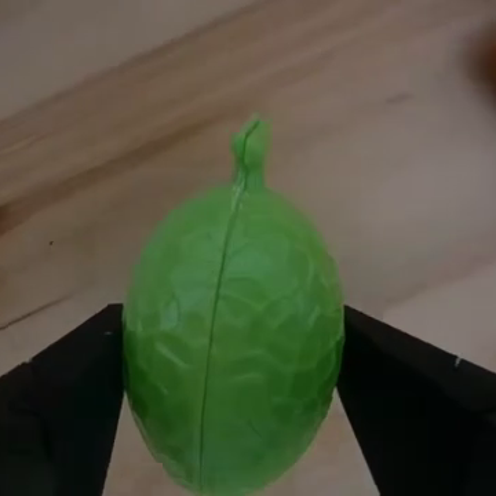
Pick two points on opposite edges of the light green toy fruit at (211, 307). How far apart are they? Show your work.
True size ≈ 4.5 cm
Opposite edges: (124, 307), (343, 307)
Size in the image = 343 − 124 = 219 px
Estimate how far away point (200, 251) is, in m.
0.084
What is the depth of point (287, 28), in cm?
11.2
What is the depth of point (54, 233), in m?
0.122
